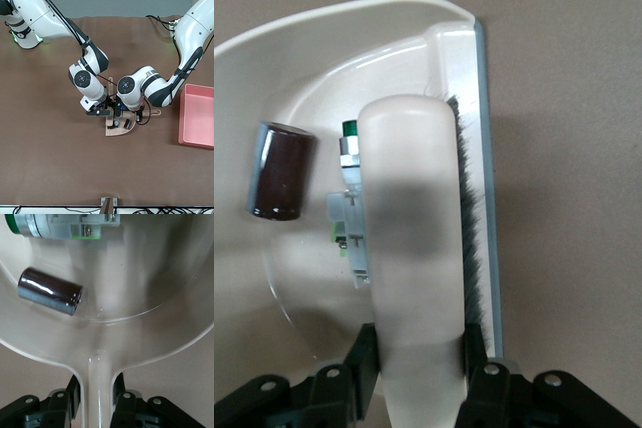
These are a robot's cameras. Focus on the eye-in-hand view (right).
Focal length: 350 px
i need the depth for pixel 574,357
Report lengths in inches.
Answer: 7.0 in.
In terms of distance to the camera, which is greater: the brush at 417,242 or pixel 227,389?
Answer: Pixel 227,389.
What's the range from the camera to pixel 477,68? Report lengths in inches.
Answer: 6.6 in.
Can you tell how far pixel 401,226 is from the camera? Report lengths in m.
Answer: 0.134 m.
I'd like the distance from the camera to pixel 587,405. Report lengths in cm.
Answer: 9.3 cm.
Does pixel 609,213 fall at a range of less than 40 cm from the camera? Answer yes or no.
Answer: Yes.
